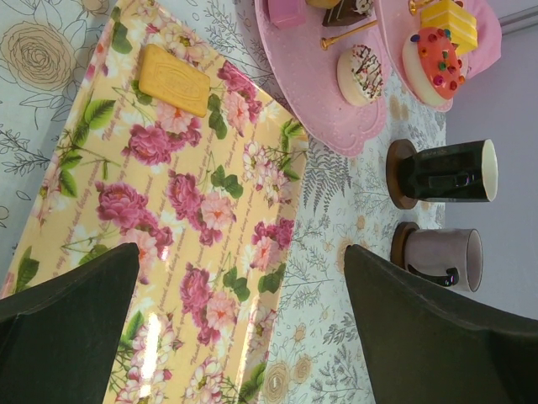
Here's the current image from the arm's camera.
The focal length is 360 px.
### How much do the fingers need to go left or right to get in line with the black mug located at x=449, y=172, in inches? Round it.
The lateral move that lines the hand up with the black mug located at x=449, y=172 is 11 in to the right.

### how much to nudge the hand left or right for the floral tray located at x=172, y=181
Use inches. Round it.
With respect to the gripper tips, the lateral displacement of the floral tray located at x=172, y=181 is 2 in to the left.

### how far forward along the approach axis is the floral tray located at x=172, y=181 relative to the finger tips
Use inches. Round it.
Only counting the approach direction, the floral tray located at x=172, y=181 is forward of the fingertip plane by 4 in.

